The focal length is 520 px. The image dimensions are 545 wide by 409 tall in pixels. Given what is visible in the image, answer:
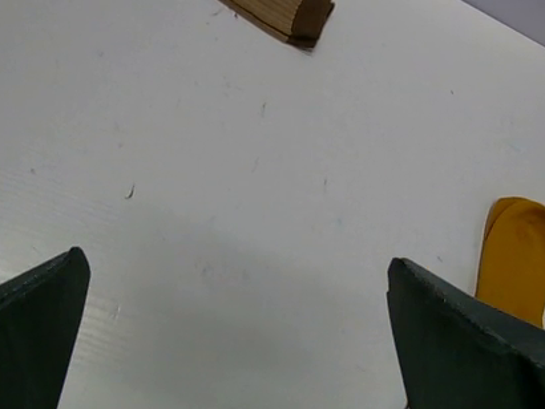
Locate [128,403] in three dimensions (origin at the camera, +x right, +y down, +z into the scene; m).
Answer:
(-0.094, 0.129, 0.334)

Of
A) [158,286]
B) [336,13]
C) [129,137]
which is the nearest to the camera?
[158,286]

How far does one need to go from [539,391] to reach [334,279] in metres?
0.356

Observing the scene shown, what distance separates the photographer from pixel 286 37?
1.606 ft

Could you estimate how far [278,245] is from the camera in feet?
1.363

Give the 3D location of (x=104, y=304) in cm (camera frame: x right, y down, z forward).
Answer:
(-11.4, 6.8, 34.9)

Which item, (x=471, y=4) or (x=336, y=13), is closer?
(x=336, y=13)

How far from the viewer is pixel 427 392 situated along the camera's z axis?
0.379ft

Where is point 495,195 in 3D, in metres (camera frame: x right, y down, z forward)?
(0.224, -0.009, 0.528)

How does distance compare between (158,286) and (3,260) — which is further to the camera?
(158,286)

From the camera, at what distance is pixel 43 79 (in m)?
0.388

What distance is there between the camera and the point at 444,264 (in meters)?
0.472

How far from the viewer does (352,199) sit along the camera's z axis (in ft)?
1.504

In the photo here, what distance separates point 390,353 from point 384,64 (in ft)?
0.941

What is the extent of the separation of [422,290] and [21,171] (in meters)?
0.320

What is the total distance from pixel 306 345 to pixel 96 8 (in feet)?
1.057

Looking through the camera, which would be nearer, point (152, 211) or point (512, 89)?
point (152, 211)

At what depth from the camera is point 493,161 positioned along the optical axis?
545mm

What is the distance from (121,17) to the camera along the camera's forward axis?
0.433m

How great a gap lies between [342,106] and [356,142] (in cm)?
3.8

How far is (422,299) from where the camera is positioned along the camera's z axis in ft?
0.391

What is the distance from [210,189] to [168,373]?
5.59 inches

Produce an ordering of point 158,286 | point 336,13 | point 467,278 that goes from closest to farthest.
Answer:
1. point 158,286
2. point 467,278
3. point 336,13
